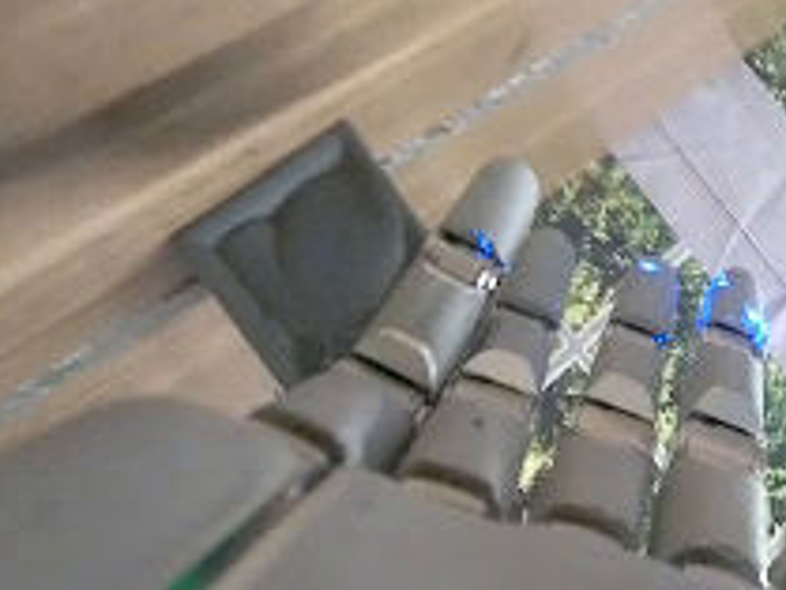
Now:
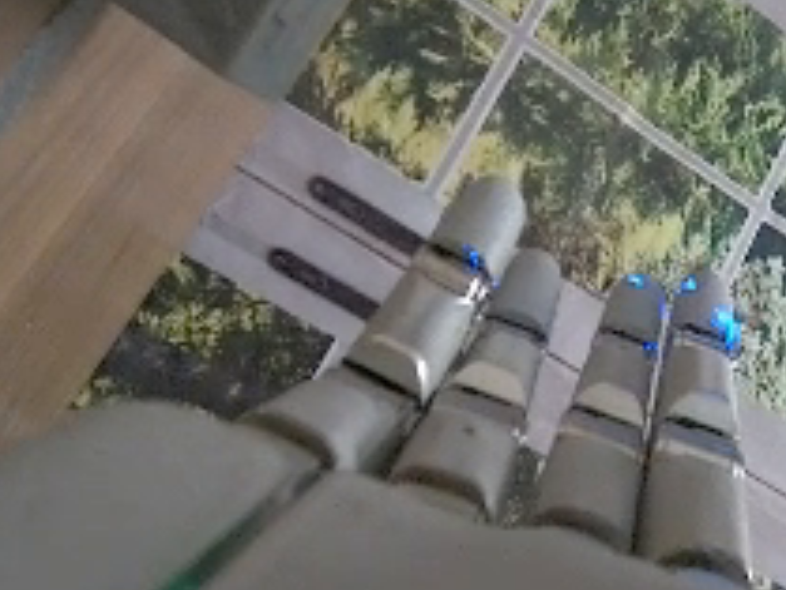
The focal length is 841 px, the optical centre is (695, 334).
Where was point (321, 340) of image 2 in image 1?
hidden
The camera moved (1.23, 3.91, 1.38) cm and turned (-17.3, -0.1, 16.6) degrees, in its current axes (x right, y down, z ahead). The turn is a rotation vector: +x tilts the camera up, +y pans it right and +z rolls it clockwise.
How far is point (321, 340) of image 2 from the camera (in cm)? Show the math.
Same point in image 1: hidden, so can't triangulate
Depth ≈ 49.8 cm
